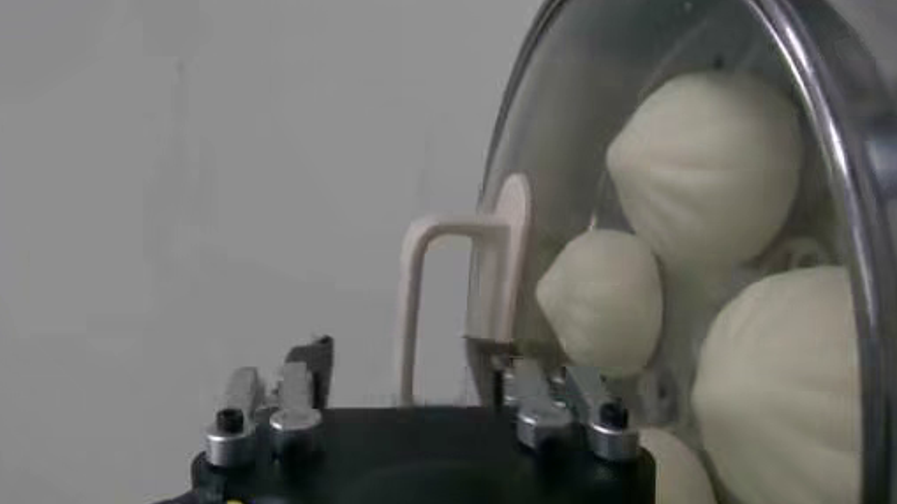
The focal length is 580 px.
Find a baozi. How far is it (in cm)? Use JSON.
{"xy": [707, 147], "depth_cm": 20.2}
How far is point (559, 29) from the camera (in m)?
0.273
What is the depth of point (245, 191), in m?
0.514
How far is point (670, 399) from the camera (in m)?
0.261
